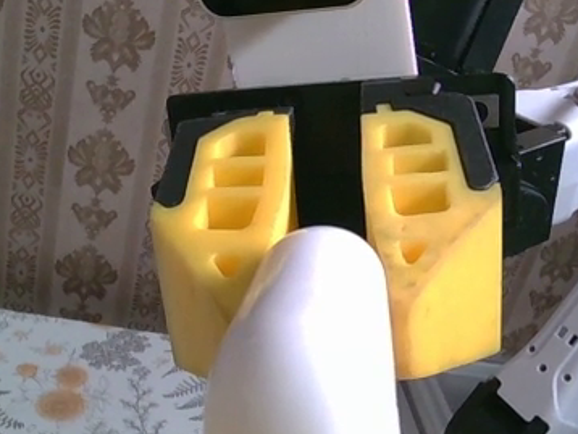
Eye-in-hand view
* **point-to-point distance the case seen at (x=304, y=425)–the point at (x=70, y=271) (cm):** 71
* **est. distance the point at (x=162, y=54) to the point at (x=351, y=12) (cm):** 52
* **front-most of the case seen at (x=304, y=425), the point at (x=351, y=12):** case seen at (x=304, y=425)
* **the point at (x=446, y=210) distance to camera (cm):** 11
